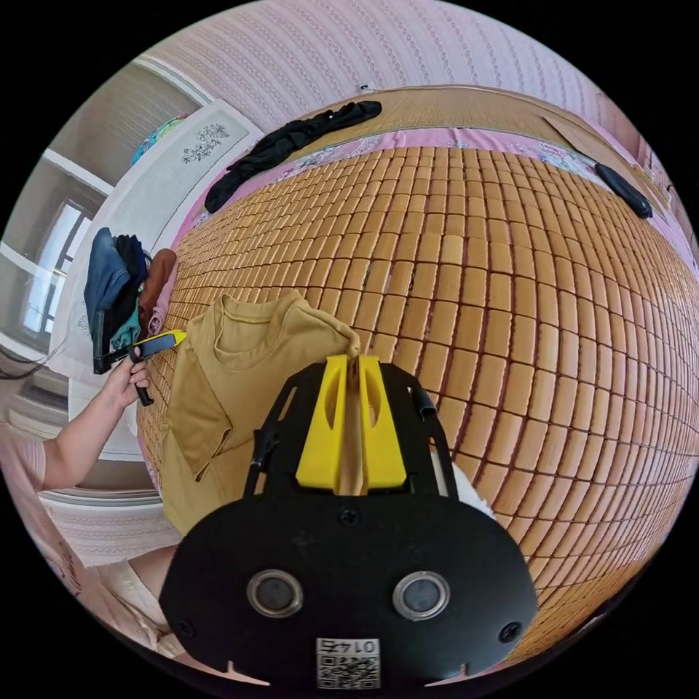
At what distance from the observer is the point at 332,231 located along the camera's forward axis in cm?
23.8

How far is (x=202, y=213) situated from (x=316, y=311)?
91.6cm

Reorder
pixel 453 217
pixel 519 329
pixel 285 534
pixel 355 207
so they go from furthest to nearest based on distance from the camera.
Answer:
pixel 355 207 > pixel 453 217 > pixel 519 329 > pixel 285 534

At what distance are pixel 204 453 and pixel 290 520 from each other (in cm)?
30.3

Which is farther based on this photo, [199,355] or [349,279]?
[199,355]

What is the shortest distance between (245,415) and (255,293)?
0.172m

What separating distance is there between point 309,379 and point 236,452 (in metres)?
0.210

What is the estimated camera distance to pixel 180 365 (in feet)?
1.035

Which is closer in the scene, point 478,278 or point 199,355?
point 478,278

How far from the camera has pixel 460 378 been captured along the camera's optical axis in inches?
5.76

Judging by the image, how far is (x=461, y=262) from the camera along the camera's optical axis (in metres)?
0.164

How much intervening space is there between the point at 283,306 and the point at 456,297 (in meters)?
0.185

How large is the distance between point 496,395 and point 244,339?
294 millimetres

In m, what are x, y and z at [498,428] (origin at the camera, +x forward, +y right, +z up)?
(0.126, 0.111, -0.053)

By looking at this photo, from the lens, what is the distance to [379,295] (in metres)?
0.191

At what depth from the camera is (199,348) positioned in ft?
1.001

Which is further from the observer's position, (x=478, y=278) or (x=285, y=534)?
(x=478, y=278)

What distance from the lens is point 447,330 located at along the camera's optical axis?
158 millimetres

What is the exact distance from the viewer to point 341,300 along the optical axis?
0.678 ft

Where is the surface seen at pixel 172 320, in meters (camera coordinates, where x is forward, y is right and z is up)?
(0.414, -0.474, 0.100)

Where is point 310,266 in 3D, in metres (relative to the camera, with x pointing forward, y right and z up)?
(0.237, -0.051, 0.114)

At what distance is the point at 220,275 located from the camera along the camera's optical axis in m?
0.341

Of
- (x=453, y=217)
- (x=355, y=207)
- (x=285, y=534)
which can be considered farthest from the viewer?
(x=355, y=207)
